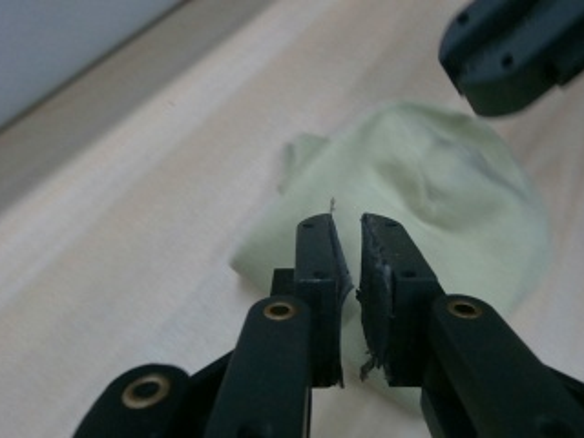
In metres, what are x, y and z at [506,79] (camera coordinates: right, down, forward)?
(0.053, -0.035, 0.094)

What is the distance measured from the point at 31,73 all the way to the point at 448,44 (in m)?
0.146

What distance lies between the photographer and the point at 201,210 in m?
0.150

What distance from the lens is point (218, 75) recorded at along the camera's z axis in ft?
0.582

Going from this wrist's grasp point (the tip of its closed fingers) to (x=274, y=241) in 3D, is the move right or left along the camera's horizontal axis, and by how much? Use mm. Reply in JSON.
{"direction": "left", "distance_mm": 22}

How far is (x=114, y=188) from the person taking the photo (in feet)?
0.502

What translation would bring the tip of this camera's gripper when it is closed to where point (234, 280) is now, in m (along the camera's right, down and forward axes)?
(-0.036, 0.014, 0.026)

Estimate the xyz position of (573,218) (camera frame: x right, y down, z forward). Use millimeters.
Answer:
(112, 0, 149)

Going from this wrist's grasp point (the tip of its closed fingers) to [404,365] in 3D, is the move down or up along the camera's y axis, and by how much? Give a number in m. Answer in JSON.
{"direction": "down", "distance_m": 0.019}

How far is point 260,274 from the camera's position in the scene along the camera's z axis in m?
0.123

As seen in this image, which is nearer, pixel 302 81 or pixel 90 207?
pixel 90 207

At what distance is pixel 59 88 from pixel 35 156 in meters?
0.030

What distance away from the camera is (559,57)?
0.300ft

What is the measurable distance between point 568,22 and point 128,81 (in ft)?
0.530

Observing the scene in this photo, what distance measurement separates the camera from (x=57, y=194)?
152 mm

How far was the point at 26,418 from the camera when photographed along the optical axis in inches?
4.74

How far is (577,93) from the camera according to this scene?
0.579ft

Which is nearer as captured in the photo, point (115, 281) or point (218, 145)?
point (115, 281)

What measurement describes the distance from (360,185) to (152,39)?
4.89 inches

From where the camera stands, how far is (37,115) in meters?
0.167

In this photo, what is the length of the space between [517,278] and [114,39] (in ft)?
0.605

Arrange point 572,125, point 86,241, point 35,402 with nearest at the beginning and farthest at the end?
point 35,402, point 86,241, point 572,125

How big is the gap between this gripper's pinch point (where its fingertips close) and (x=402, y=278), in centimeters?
4.8

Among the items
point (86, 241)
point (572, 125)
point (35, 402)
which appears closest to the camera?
point (35, 402)

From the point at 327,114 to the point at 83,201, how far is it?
0.334ft

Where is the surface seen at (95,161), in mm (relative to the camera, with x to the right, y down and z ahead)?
(-76, -22, 158)

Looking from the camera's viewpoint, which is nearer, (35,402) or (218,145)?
(35,402)
